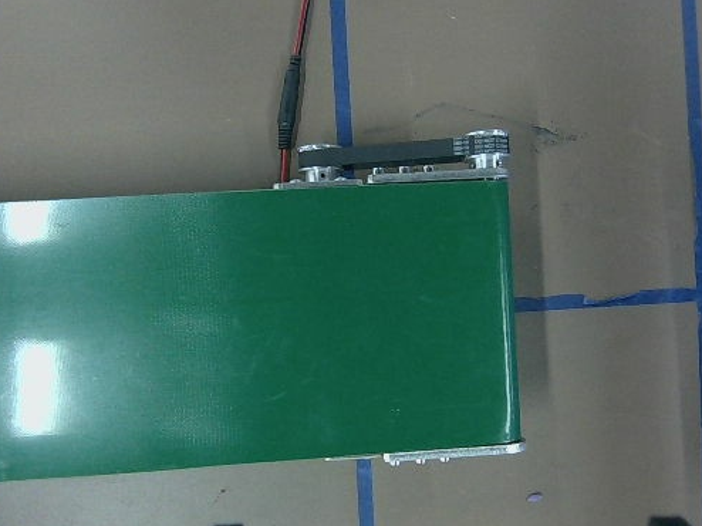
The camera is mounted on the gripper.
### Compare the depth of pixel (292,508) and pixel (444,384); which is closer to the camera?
pixel (444,384)

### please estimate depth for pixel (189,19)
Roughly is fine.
around 433 millimetres

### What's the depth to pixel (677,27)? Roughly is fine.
around 435 millimetres

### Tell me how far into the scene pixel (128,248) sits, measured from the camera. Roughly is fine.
around 366 millimetres

